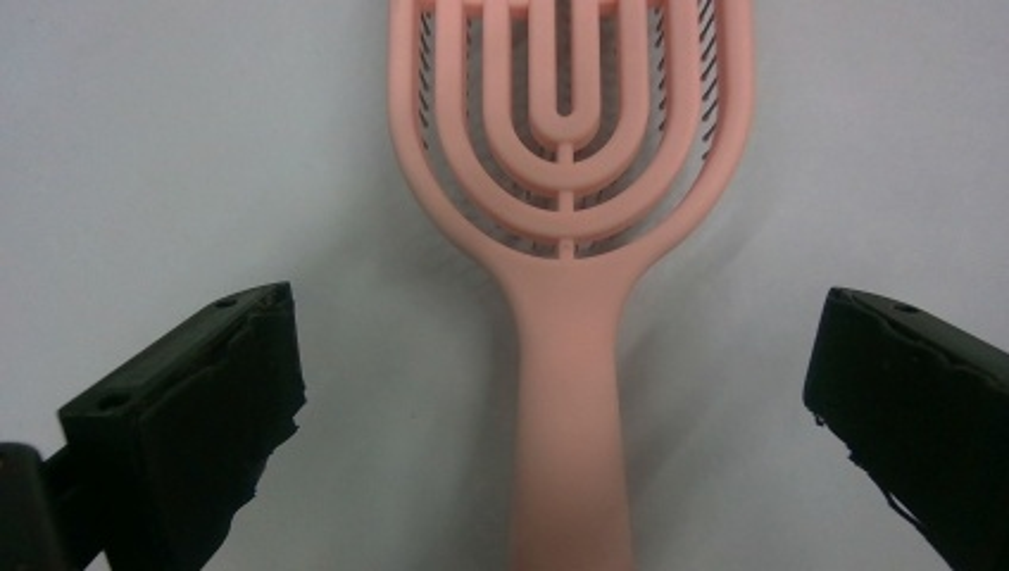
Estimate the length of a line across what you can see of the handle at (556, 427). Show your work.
True span ≈ 2.0 cm
Edge pixels: (519, 427), (619, 427)
Span in pixels = 619 - 519 = 100 px
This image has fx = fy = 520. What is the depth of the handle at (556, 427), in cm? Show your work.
Distance = focal length * true span / span in pixels = 520 * 2.0 / 100 = 10.4 cm
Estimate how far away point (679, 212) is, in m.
0.101
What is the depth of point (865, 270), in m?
0.124
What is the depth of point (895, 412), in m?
0.072
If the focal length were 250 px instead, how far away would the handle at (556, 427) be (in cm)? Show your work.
Distance = focal length * true span / span in pixels = 250 * 2.0 / 100 = 5.0 cm
